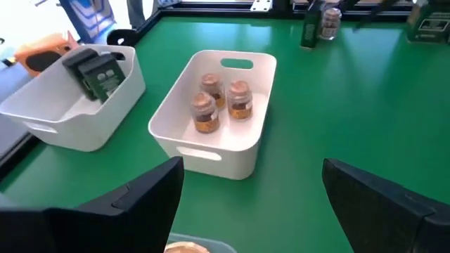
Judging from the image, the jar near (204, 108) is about 6.6 cm long.
